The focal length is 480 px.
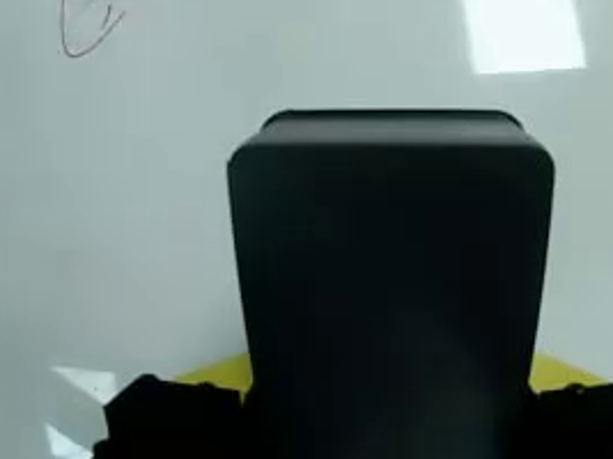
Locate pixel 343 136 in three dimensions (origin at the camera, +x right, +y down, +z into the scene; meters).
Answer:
(0.005, -0.014, 0.072)

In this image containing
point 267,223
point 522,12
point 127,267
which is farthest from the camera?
point 127,267

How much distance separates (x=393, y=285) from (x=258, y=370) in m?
0.030

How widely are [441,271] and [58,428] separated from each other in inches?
10.78

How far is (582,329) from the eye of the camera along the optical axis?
20.6 centimetres

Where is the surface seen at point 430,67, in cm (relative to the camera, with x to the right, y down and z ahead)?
(5.8, -7.6, 21.3)

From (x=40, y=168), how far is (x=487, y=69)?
246 millimetres

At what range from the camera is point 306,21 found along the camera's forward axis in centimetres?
22.2

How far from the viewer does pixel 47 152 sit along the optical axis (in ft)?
0.803

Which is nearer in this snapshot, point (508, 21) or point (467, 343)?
point (467, 343)

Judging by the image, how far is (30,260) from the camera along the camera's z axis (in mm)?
248

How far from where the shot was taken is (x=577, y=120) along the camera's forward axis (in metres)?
0.203

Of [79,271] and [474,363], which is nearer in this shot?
[474,363]

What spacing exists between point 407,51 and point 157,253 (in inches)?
6.20

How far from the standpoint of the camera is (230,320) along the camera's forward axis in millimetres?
230

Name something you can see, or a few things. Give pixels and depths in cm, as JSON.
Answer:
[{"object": "eraser", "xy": [393, 331], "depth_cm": 7.8}]

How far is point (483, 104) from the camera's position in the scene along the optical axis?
0.210 metres

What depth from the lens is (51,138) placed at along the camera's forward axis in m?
0.244
